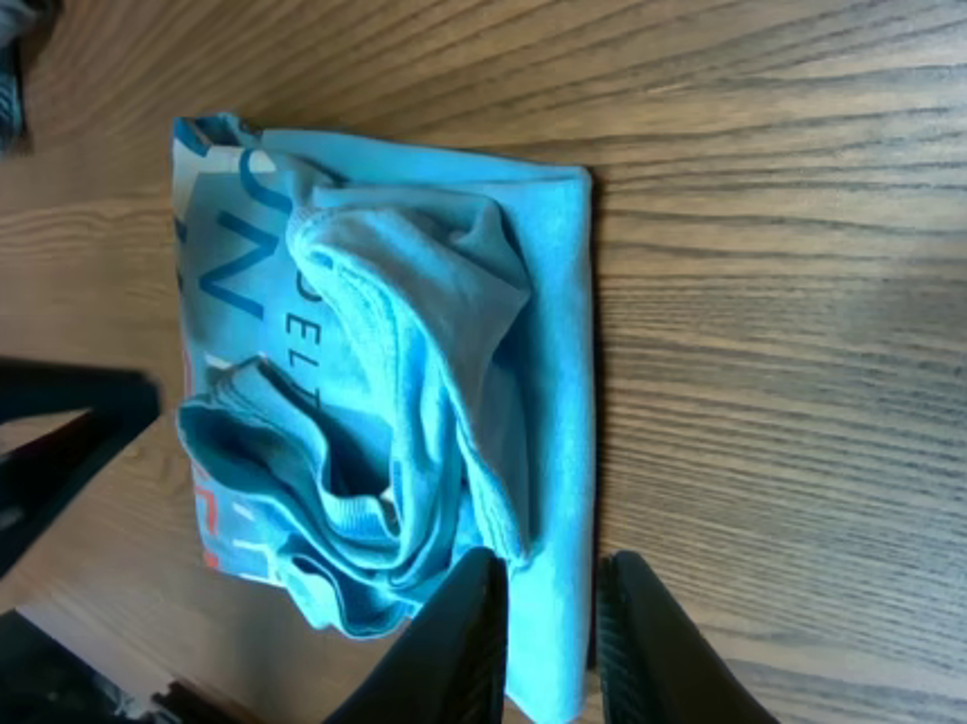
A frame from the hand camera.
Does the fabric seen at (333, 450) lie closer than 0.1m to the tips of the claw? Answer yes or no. No
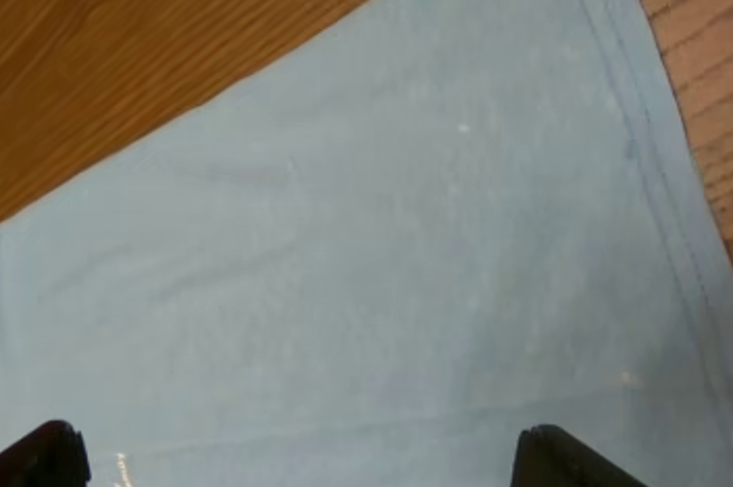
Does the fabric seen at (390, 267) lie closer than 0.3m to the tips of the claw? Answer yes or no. Yes
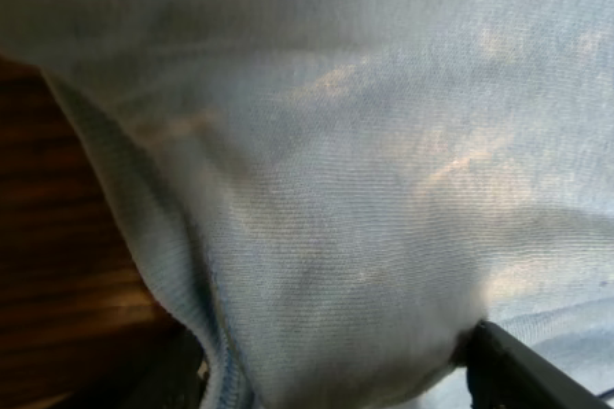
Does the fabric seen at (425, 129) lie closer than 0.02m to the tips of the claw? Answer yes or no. No
